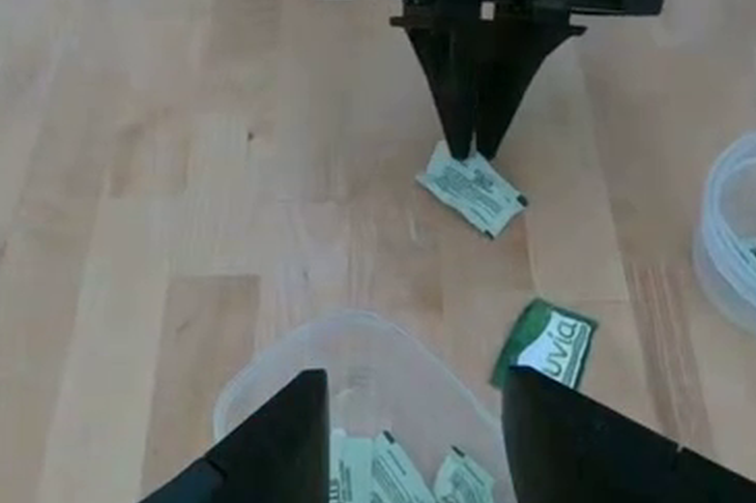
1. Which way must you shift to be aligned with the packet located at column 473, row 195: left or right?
For alignment with the packet located at column 473, row 195, the direction of travel is right.
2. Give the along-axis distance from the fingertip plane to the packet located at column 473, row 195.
The axial distance from the jaws to the packet located at column 473, row 195 is 0.258 m.
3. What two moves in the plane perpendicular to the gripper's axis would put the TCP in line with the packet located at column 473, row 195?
To line the gripper up with the packet located at column 473, row 195 in its own frame, it should move 0.056 m right and 0.030 m down.
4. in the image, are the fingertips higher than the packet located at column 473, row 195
No.
